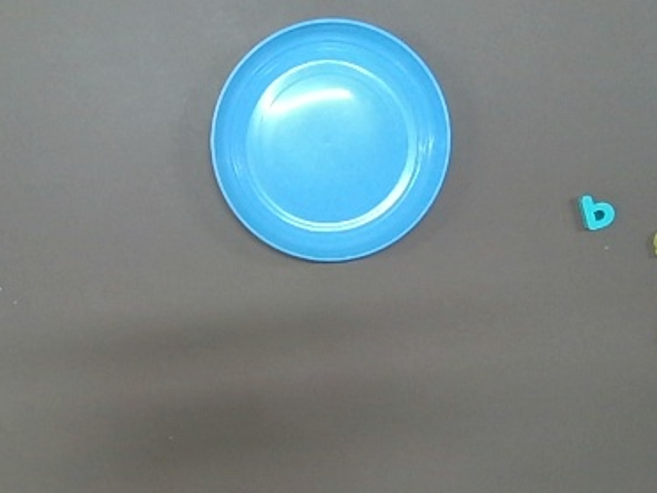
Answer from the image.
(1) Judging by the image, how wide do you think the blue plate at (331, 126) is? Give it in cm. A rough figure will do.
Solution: 20
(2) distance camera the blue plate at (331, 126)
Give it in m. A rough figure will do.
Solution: 0.58
